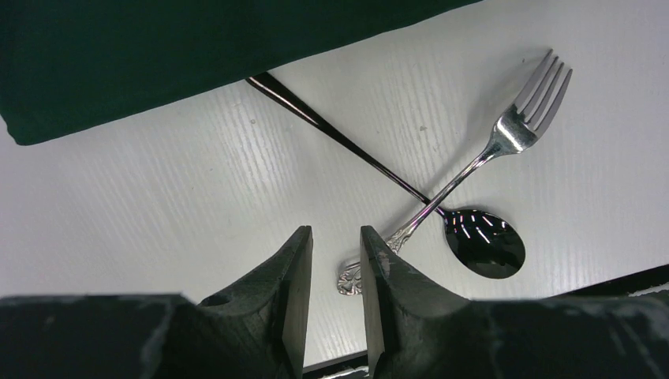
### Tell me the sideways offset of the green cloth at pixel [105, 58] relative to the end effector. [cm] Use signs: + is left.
12.3

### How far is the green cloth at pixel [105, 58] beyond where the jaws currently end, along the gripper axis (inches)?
3.5

